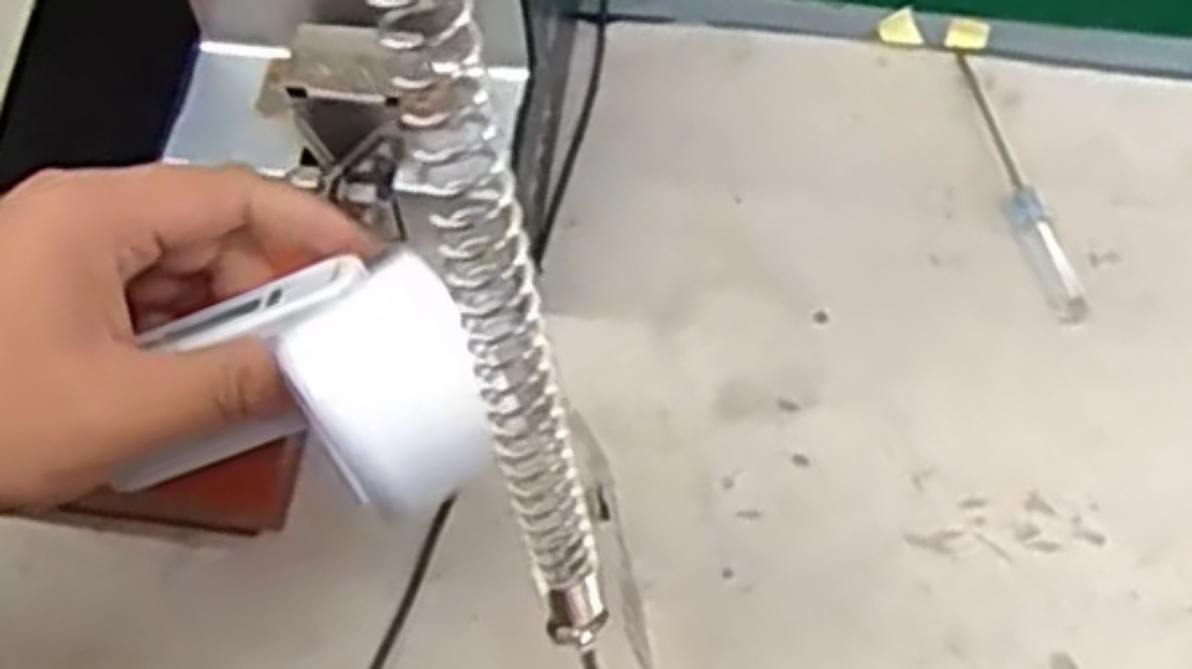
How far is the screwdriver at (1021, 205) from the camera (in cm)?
55.8
